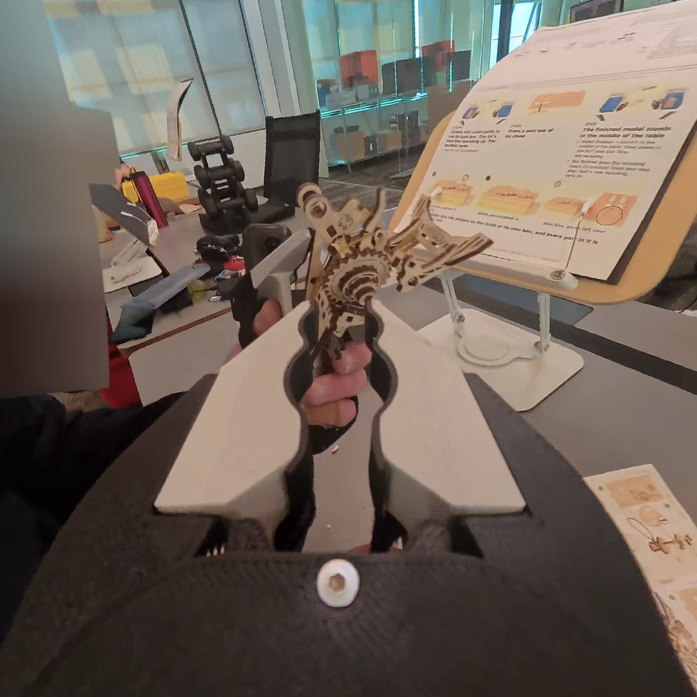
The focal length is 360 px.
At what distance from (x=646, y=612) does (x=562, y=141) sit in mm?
500

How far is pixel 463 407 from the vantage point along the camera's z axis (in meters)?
0.085

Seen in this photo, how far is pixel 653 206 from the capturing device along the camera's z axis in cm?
34.7

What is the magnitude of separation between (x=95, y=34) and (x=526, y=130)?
17.250 feet

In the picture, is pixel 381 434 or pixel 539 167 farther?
pixel 539 167

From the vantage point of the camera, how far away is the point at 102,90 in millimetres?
3822

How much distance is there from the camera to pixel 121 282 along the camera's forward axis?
3.296 ft

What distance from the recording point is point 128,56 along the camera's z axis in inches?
150.26

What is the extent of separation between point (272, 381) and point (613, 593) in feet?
0.243

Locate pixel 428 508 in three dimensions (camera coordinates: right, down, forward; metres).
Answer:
(0.015, 0.030, 0.067)

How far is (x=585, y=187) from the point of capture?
387 millimetres

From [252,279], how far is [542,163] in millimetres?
396

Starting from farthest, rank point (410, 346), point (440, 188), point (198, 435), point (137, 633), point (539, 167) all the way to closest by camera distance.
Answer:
point (440, 188) → point (539, 167) → point (410, 346) → point (198, 435) → point (137, 633)

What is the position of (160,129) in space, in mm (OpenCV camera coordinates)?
(-2318, -2687, 4249)

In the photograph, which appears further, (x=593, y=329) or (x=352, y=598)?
(x=593, y=329)

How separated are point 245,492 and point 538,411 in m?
0.470

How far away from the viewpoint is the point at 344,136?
16.039ft

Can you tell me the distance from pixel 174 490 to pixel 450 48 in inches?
244.46

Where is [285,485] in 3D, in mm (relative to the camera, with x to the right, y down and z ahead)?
(-12, 27, 70)

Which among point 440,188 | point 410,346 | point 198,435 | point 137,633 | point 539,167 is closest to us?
point 137,633

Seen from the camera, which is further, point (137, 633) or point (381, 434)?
point (381, 434)

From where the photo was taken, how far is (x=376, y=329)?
118 millimetres

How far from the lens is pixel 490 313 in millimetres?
641
